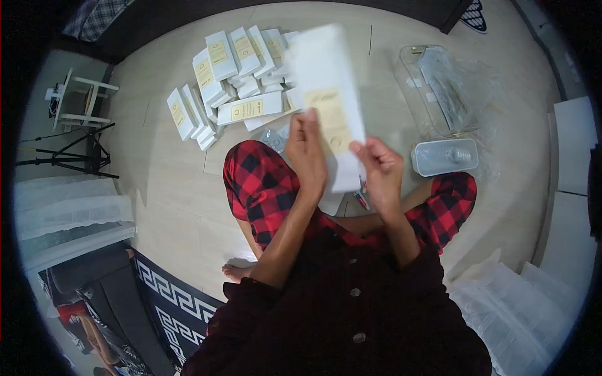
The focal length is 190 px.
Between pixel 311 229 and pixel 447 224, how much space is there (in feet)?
1.05

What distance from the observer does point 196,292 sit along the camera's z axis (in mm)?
621

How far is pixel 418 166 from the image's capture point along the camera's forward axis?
16.30 inches

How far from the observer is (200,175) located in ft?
1.84

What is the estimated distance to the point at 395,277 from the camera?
10.75 inches

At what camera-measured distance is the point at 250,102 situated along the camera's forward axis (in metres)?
0.46

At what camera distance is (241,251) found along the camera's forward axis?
1.882 ft

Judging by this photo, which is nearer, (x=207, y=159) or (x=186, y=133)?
(x=186, y=133)

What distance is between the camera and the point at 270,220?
0.41m

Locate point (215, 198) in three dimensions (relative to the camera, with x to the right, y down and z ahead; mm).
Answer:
(-298, 18, 563)

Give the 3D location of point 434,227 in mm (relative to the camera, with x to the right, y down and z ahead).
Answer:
(270, 76, 349)

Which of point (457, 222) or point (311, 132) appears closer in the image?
point (311, 132)

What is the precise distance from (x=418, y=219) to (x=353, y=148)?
0.24 metres

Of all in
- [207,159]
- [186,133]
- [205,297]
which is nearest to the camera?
[186,133]

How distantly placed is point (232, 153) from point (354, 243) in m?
0.35

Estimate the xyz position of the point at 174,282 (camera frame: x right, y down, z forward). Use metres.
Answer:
(-0.607, 0.404, 0.635)

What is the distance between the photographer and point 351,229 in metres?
0.45

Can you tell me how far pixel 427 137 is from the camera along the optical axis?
0.45m

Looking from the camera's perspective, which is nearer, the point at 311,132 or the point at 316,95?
the point at 316,95

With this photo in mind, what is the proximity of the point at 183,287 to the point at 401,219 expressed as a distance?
33.87 inches

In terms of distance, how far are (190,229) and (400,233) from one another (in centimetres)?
65.6

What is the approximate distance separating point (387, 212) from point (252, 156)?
0.32 meters

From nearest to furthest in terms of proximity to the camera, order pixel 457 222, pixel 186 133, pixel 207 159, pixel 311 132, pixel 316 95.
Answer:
pixel 316 95
pixel 311 132
pixel 457 222
pixel 186 133
pixel 207 159
